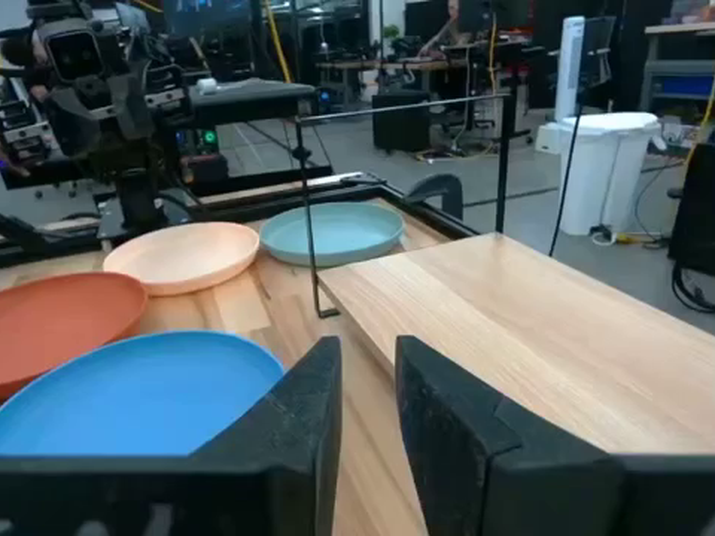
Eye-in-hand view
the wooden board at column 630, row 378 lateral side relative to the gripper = right
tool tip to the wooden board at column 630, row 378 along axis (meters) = 0.16
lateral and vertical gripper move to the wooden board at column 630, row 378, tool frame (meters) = right by 0.17, then down by 0.11
